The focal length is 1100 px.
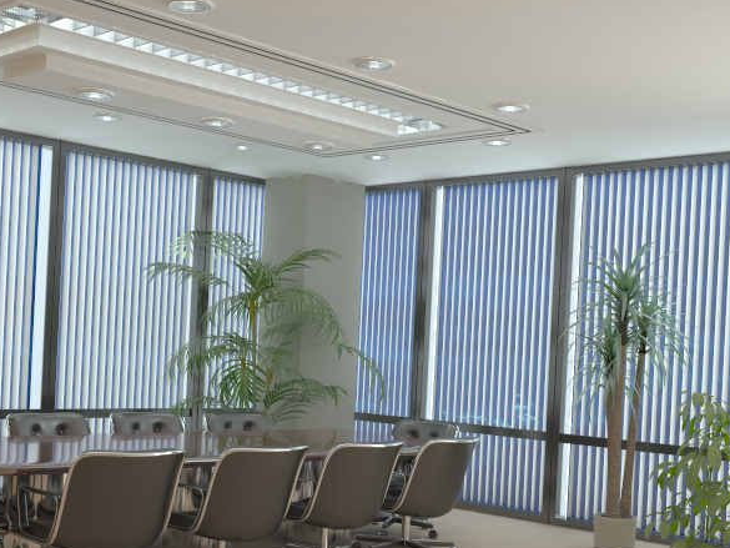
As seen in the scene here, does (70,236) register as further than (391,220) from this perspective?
No

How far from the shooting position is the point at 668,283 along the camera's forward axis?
8976mm

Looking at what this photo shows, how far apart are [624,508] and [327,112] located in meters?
3.65

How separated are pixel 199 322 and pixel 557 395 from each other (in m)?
3.35

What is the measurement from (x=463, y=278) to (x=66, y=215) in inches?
144

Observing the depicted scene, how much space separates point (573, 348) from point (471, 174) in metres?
1.85

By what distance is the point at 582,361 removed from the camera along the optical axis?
9457 mm

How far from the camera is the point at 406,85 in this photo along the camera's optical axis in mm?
6880

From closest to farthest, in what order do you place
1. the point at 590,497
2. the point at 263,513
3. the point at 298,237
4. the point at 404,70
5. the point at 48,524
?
the point at 48,524
the point at 263,513
the point at 404,70
the point at 590,497
the point at 298,237

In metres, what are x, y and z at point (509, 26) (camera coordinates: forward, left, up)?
(5.61, -0.71, 1.22)

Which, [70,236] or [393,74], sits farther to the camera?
[70,236]

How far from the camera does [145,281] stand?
9.96 metres

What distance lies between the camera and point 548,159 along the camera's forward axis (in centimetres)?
921

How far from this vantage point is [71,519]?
5.27 metres

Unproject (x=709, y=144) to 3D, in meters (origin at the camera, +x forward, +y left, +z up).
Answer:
(8.34, -2.52, 0.94)

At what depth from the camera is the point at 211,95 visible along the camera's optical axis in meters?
6.89

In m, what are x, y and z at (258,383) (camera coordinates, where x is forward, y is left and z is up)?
(10.07, 0.98, -1.01)

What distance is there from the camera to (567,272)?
9457 millimetres

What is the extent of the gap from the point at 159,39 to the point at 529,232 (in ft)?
15.5

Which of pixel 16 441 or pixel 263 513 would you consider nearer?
pixel 263 513

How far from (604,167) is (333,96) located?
295 centimetres

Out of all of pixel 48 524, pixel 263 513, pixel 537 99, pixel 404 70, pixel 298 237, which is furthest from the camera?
pixel 298 237

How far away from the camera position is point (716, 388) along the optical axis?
8574mm
